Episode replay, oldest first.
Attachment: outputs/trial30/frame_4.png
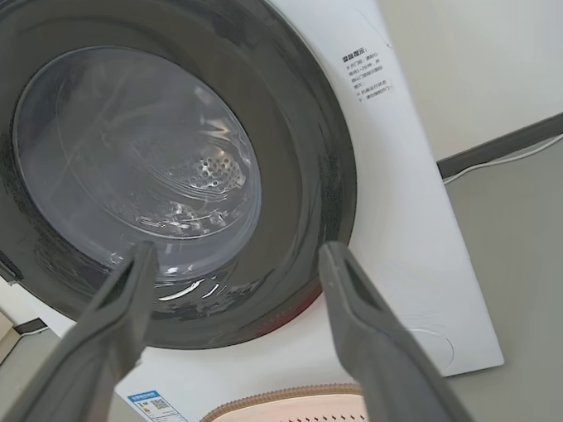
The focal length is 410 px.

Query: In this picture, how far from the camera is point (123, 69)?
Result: 38.3 centimeters.
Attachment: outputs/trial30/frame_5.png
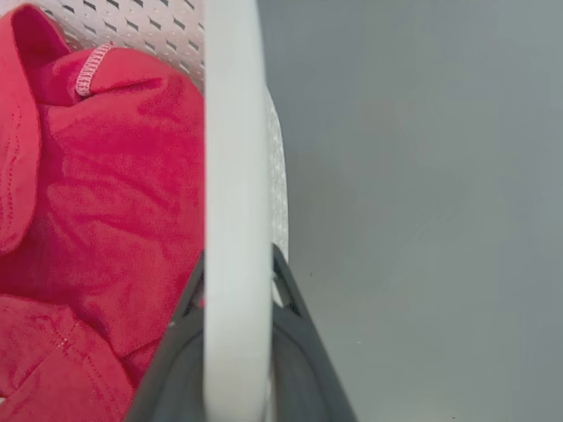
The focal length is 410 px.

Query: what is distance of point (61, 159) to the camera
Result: 15.8 centimeters.
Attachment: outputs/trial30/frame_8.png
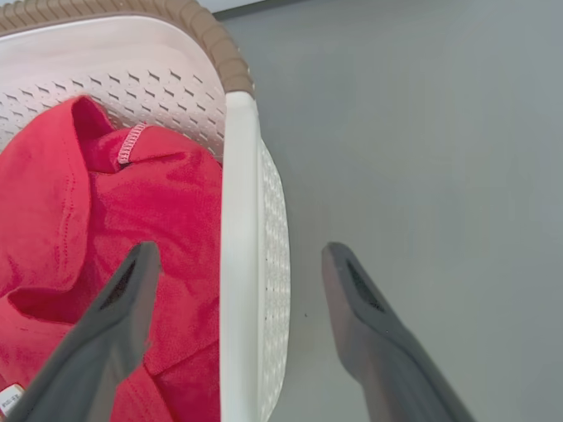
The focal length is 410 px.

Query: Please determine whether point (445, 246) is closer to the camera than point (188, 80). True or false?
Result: False.
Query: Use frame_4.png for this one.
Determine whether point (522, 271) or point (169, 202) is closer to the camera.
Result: Point (169, 202).
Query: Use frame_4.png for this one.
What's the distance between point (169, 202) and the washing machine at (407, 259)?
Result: 29.2 centimeters.
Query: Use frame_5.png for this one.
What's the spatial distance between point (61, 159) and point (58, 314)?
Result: 6.3 centimeters.
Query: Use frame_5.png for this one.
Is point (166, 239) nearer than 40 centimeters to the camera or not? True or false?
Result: True.
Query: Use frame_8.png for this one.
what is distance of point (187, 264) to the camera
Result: 20.8 centimeters.
